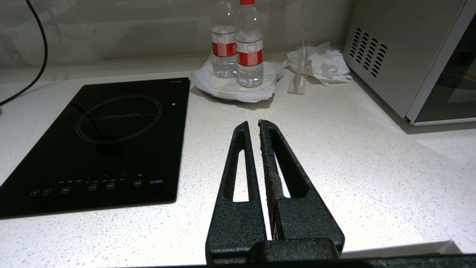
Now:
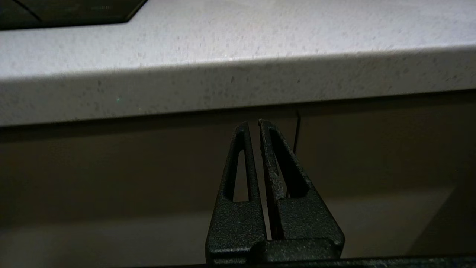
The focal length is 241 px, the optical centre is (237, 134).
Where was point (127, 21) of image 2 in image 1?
[174, 199]
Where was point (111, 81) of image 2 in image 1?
out of view
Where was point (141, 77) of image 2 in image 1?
out of view
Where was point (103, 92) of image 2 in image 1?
out of view
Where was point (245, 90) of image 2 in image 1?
out of view
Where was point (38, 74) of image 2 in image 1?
out of view
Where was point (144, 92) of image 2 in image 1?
out of view
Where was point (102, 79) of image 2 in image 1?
out of view
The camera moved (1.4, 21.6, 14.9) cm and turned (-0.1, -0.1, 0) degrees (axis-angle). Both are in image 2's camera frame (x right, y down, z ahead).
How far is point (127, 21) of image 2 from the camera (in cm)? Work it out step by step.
In image 1: (174, 199)
Lens distortion: small
Corrected for the turn = (174, 199) rotated by (0.1, 0.1, 0) degrees = (174, 199)
Disparity in y = 199 - 21 = 178 px
Pixels from centre = 199 - 134 = 65 px
Depth = (focal length * move down - pixels from centre * move ahead) / disparity = (241 * 21.6 - 65 * 14.9) / 178 = (5205.6 - 968.5) / 178 = 4237.1 / 178 = 23.8 cm
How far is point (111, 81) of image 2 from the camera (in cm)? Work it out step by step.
In image 1: out of view, so can't triangulate
Depth: about 16.2 cm
